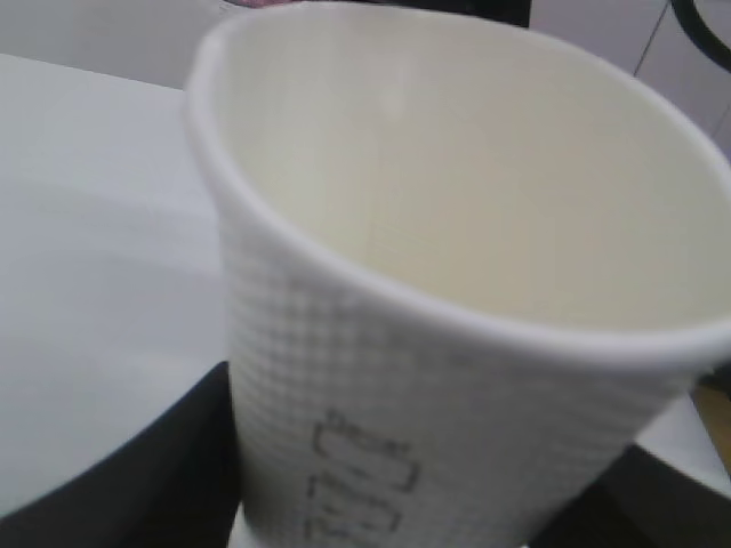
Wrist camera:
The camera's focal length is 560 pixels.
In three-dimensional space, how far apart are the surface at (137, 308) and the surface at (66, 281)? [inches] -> roughly 1.6 in
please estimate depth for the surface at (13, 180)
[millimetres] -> roughly 354 mm
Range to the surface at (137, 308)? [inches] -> roughly 11.5 in
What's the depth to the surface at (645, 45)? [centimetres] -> roughly 59.6 cm
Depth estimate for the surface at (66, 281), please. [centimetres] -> roughly 29.6 cm
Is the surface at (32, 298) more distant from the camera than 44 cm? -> no
